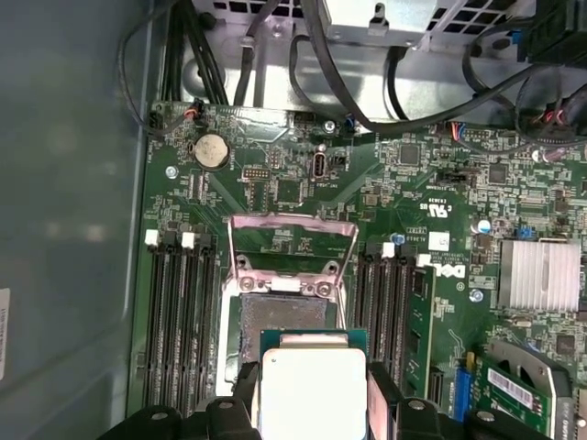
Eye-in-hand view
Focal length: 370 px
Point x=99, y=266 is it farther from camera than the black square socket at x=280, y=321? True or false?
False.
